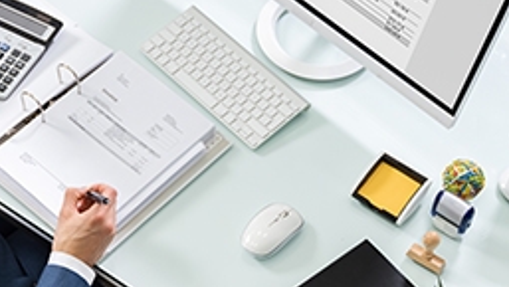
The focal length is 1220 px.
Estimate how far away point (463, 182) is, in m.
1.80
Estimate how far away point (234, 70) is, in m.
1.97
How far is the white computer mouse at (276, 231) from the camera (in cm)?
179.9
